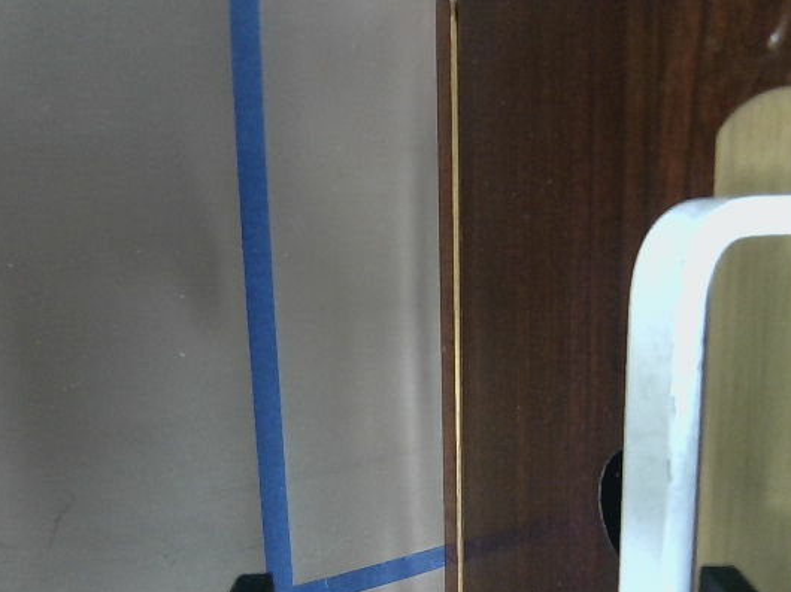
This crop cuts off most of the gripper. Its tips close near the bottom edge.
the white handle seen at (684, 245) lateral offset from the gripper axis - 33 mm to the right
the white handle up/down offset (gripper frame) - 77 mm up
